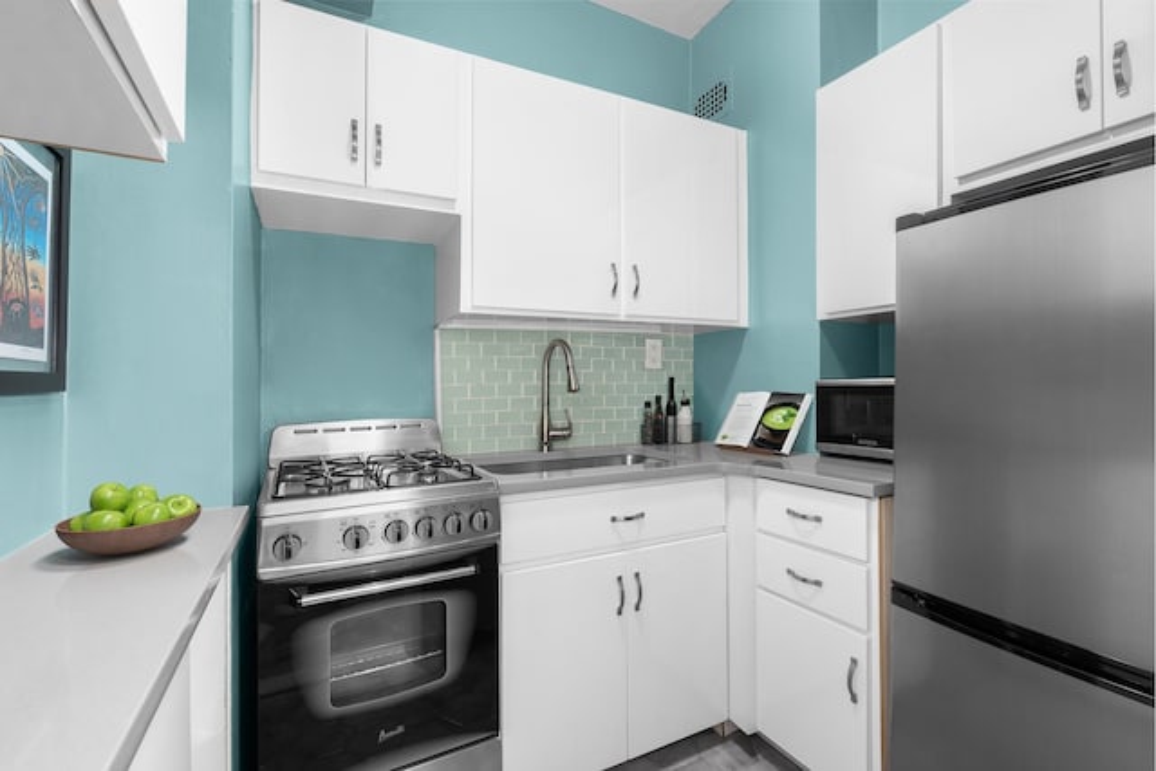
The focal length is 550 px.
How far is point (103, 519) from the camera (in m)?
0.917
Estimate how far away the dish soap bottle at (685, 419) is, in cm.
255.9
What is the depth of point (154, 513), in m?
0.951
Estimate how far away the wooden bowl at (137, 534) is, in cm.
91.5
